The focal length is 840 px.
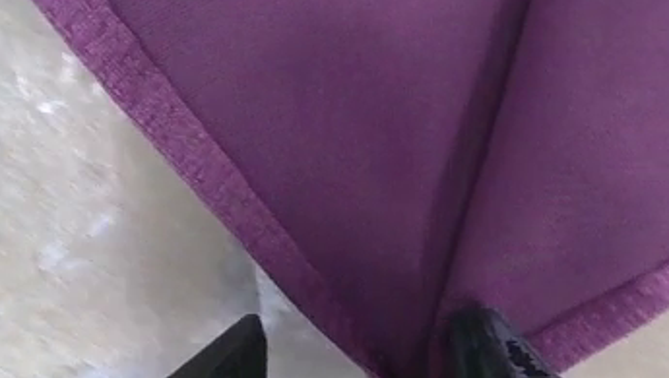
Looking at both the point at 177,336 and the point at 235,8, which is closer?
the point at 235,8

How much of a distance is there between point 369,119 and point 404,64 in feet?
0.035

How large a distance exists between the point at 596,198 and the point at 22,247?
0.100m

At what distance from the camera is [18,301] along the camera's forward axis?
0.494 ft

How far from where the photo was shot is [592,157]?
143 mm

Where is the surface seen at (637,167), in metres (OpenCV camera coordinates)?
(0.054, -0.004, 0.144)

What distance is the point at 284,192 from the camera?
0.142m

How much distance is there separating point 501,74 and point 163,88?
0.055m

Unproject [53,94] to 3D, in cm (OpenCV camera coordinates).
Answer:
(-4.4, -1.5, 13.6)

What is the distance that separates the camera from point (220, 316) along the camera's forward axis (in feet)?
0.513

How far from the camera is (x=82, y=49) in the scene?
128 millimetres

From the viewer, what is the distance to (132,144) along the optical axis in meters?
0.141

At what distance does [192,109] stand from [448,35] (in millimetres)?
43

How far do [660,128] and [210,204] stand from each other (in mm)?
79

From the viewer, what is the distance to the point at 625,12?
0.135m

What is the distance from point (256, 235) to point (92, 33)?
0.135ft

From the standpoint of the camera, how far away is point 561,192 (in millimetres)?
145

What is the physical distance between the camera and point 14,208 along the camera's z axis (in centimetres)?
14.3

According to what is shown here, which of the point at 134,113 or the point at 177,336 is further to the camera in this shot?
the point at 177,336

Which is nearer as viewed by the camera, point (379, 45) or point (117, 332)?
point (379, 45)

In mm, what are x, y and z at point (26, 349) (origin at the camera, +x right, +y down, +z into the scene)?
(-55, 29, 155)
